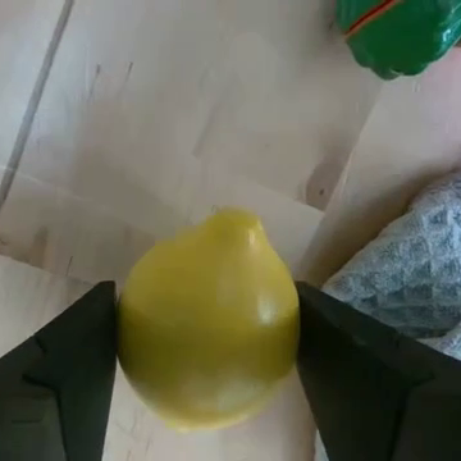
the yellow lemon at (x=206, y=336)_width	4.4 centimetres
